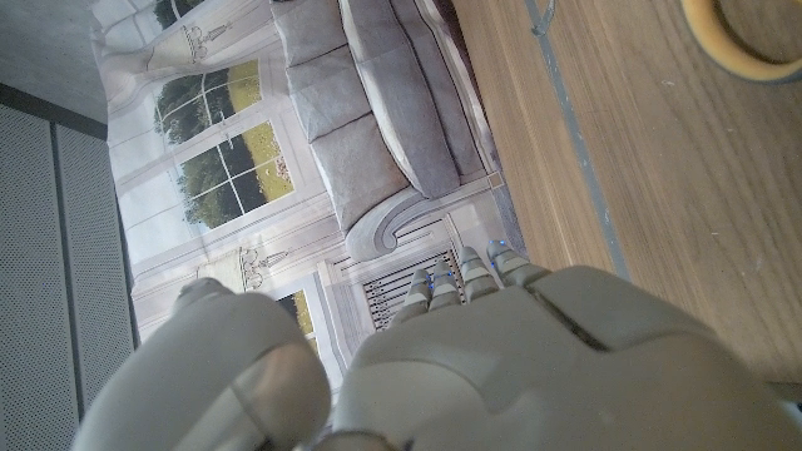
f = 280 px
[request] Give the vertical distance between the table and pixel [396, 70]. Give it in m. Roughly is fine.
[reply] 0.15 meters
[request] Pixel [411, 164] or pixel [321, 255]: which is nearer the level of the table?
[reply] pixel [411, 164]
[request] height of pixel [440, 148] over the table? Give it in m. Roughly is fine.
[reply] 0.10 meters
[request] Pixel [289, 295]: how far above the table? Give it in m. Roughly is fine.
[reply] 0.49 meters
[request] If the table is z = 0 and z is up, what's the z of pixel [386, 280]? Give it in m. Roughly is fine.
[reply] 0.27 meters
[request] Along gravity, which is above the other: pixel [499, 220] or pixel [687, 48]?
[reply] pixel [499, 220]
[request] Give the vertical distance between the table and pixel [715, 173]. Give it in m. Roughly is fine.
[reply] 0.00 meters
